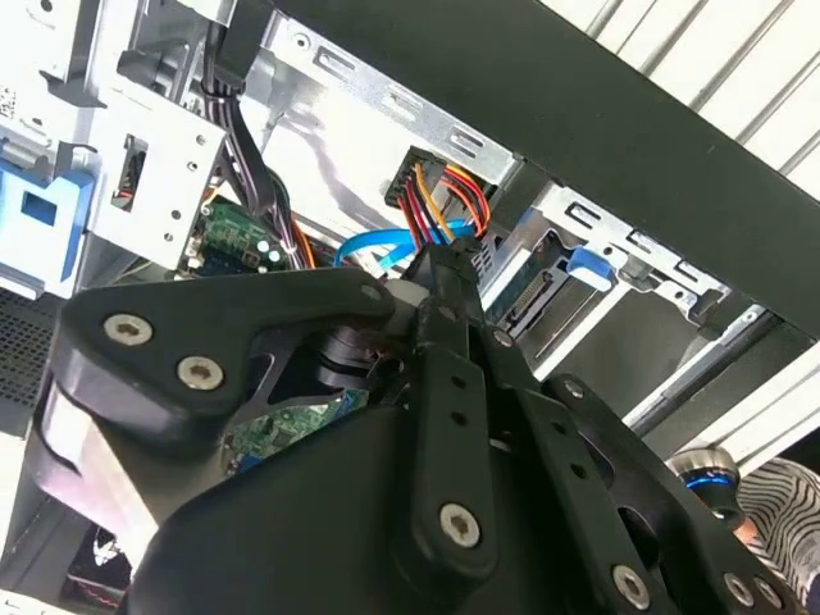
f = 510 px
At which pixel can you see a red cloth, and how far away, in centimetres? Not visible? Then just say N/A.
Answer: N/A
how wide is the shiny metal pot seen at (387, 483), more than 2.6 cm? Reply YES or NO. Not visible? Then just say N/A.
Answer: N/A
